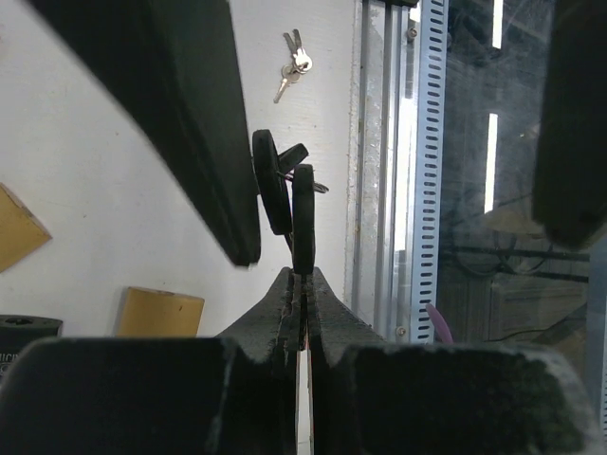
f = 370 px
- Which one's nearer, the black-headed key located at [302, 216] or the spot at pixel [343, 229]?
A: the black-headed key located at [302, 216]
B: the spot at pixel [343, 229]
- A
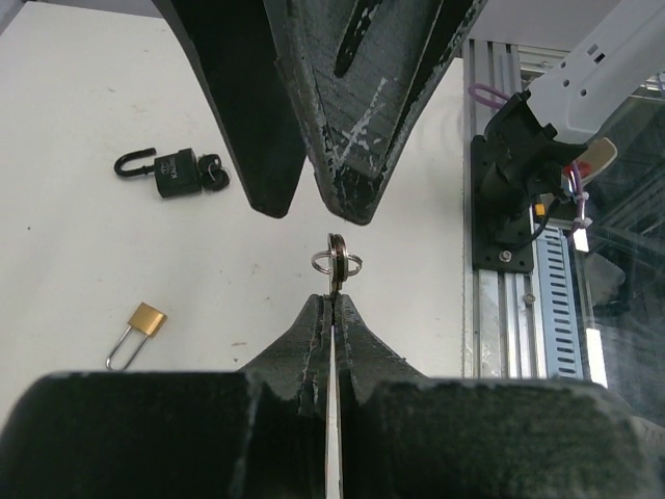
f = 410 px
- Which one's nearer, the black padlock located at [179, 173] or the brass padlock located at [149, 318]?
A: the black padlock
B: the brass padlock
- B
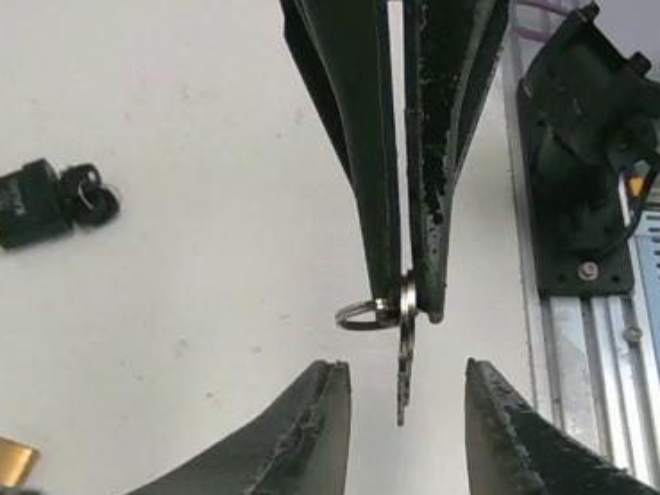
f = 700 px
- Which one's nearer, the spot at pixel [156, 58] or the black padlock located at [25, 206]?
A: the spot at pixel [156, 58]
B: the black padlock located at [25, 206]
- B
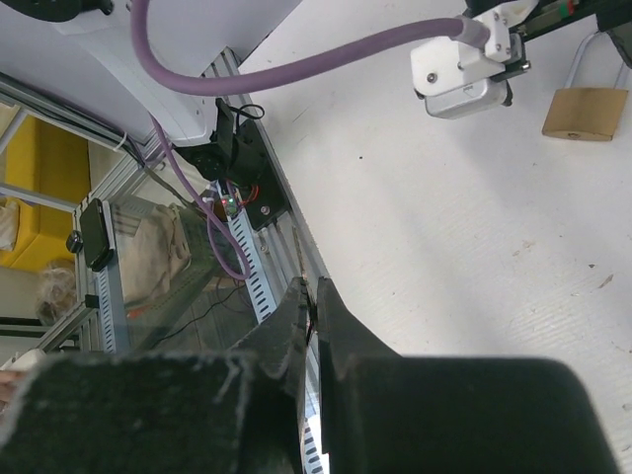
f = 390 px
- Which one's nearer, the worktop located at [443, 248] or the spot at pixel [321, 252]?
A: the worktop located at [443, 248]
B: the spot at pixel [321, 252]
- A
